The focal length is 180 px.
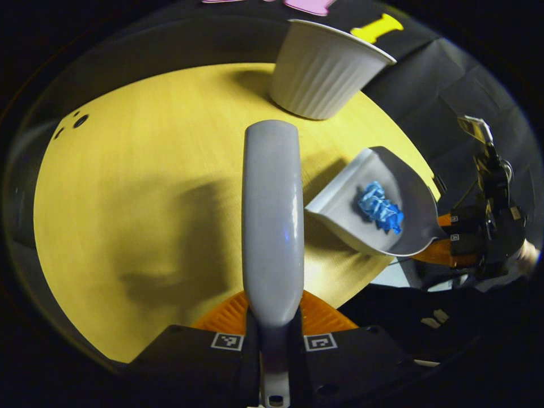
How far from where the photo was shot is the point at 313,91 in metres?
0.27

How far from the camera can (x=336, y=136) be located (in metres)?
0.33

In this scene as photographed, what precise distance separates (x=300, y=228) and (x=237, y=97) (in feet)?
1.16

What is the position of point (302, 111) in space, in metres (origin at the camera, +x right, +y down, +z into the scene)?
(0.060, -0.210, 0.315)

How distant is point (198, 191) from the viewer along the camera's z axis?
23.5cm

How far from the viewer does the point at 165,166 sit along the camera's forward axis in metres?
0.24

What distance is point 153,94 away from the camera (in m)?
0.27

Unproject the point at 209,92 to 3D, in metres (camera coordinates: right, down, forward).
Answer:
(-0.136, -0.274, 0.306)

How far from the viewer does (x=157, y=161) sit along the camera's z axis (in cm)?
23.5

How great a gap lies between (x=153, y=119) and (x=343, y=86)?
1.156 feet

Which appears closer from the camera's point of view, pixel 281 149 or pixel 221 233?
pixel 281 149

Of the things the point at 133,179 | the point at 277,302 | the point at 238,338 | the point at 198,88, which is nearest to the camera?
the point at 238,338

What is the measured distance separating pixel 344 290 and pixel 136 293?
305 mm

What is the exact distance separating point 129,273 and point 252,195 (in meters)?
0.23

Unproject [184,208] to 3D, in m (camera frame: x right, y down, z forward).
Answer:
(-0.117, 0.006, 0.223)

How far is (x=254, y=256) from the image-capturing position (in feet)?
0.34

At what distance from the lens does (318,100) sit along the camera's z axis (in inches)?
11.19

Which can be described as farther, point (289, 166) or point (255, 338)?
point (289, 166)

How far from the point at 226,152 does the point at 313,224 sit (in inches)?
7.11

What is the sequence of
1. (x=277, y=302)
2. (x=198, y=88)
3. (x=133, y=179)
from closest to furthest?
(x=277, y=302), (x=133, y=179), (x=198, y=88)

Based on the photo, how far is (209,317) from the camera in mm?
88

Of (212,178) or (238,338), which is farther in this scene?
(212,178)

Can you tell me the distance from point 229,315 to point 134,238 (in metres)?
0.19
